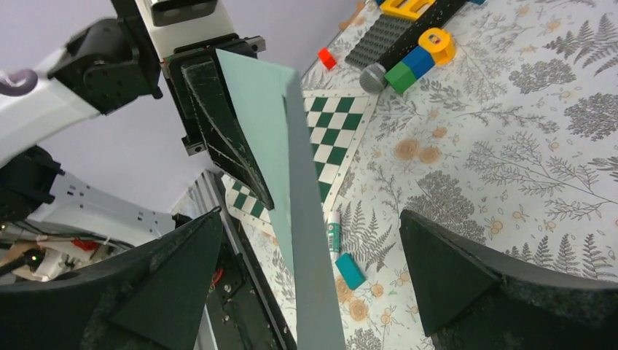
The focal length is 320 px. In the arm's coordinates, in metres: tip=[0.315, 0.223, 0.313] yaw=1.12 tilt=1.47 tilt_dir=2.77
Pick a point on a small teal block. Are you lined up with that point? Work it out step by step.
Small teal block: at (353, 276)
Going straight down, the gripper lands at: (476, 309)
Error right in the picture ≈ -0.151 m
Error up in the picture ≈ 0.060 m
Picture right, in the arm's axes = (cos(yaw), sin(yaw)) = (cos(1.12), sin(1.12)) = (0.436, 0.900)
Picture up, in the arm's axes = (-sin(yaw), cos(yaw)) = (-0.900, 0.436)
Move = error right × picture right + error up × picture up = -0.151 × (0.436, 0.900) + 0.060 × (-0.900, 0.436) = (-0.120, -0.110) m
Target = tip + move = (0.315, 0.223) + (-0.120, -0.110) = (0.195, 0.113) m
Distance to move = √((-0.120)² + (-0.110)²) = 0.163 m
Lined up (within 0.02 m)? 0.163 ≥ 0.02, so no
